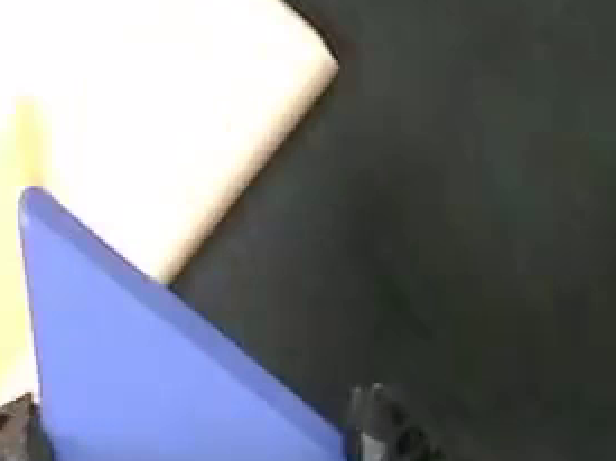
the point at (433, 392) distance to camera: 187 millimetres
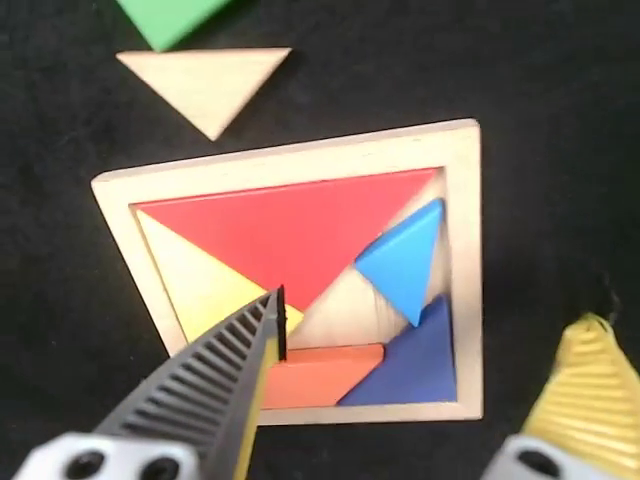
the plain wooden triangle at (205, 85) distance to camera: 129 millimetres
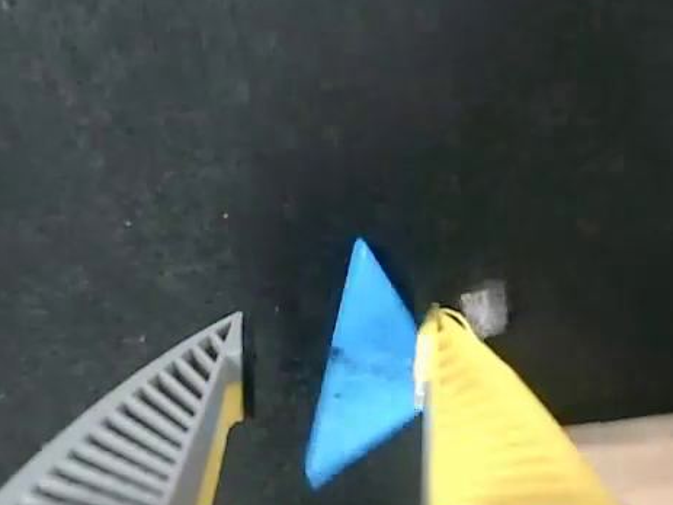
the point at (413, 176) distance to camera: 117 millimetres
